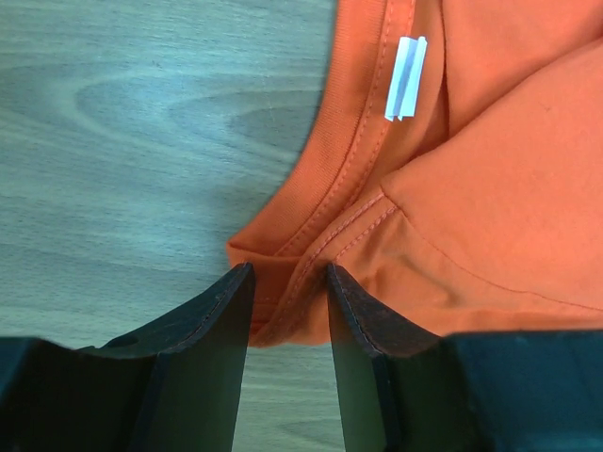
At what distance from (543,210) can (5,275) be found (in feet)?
0.72

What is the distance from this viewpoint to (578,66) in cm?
13.2

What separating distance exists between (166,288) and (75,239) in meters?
0.04

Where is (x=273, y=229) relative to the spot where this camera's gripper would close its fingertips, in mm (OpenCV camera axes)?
(-7, -17, 1)

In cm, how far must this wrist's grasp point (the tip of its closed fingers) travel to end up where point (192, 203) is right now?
4.8

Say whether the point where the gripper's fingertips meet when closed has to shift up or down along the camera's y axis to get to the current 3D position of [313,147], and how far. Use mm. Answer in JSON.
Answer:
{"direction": "up", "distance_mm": 49}

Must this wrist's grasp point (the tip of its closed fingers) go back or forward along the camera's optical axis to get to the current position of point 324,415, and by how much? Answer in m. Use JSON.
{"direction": "forward", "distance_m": 0.038}

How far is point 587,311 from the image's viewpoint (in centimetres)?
15.9

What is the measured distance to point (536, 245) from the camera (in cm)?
14.8

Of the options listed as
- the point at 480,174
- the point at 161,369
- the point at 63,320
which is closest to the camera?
the point at 161,369

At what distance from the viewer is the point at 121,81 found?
13.5 cm

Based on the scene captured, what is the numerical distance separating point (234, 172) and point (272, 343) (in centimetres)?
7.2

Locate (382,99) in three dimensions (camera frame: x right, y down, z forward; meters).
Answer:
(0.029, -0.049, 0.136)

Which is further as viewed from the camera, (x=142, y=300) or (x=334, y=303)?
(x=142, y=300)

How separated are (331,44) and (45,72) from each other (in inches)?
4.10

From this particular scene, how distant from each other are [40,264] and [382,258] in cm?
14.1

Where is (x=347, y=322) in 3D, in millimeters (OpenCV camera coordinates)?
(10, 22, 87)

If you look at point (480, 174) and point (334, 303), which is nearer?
point (334, 303)

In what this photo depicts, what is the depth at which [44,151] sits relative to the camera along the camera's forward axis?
139mm

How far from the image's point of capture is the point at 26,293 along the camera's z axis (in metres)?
0.15

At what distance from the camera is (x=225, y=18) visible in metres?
0.13

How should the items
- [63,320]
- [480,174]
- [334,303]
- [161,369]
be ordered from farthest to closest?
[63,320] → [480,174] → [334,303] → [161,369]

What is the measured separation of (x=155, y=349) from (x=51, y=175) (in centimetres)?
11.1

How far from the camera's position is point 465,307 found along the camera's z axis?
0.15m

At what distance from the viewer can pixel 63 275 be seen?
154 mm

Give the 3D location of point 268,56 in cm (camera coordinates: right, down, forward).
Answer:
(-1.3, -6.5, 13.6)
